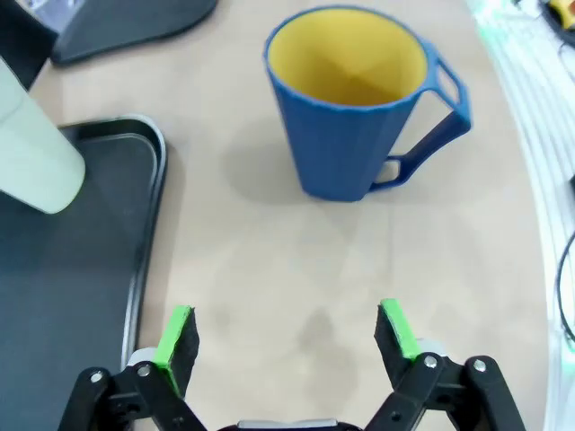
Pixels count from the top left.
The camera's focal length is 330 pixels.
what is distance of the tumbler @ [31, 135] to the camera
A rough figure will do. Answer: 185mm.
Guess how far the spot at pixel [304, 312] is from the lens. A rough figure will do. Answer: 211mm.
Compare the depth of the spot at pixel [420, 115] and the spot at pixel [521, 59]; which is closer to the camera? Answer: The spot at pixel [420, 115].
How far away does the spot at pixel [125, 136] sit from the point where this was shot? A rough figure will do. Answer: 271mm.
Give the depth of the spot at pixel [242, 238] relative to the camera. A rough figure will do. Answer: 232mm.
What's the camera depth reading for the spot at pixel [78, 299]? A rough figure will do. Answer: 223mm.
